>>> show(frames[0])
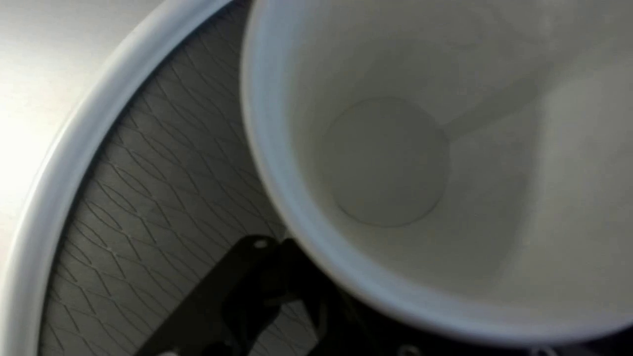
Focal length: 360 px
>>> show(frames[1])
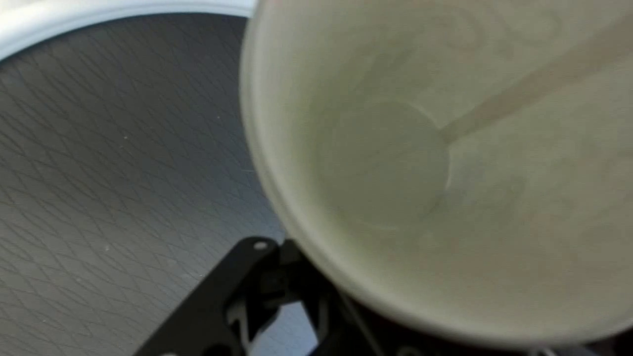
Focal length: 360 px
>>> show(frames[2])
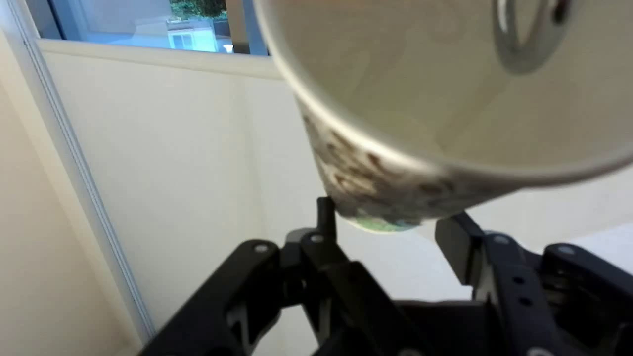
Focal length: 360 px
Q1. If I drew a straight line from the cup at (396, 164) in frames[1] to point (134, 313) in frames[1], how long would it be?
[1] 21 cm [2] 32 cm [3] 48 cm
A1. 1

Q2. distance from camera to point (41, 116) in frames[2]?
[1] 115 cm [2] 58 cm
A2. 1

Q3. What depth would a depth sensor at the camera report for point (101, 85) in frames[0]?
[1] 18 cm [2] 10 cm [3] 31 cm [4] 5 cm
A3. 1

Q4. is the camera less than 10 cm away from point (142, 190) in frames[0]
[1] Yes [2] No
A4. 2

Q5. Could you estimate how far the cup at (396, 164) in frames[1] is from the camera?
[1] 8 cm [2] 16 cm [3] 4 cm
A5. 2

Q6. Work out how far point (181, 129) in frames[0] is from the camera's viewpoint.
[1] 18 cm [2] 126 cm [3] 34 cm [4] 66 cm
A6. 1

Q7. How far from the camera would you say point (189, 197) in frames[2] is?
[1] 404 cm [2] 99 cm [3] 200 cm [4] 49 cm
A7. 2

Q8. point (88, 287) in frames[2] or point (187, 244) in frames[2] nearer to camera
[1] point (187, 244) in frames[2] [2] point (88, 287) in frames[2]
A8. 1

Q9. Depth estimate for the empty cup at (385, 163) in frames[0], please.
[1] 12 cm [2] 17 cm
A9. 2

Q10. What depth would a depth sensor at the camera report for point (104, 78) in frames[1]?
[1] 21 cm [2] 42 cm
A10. 1

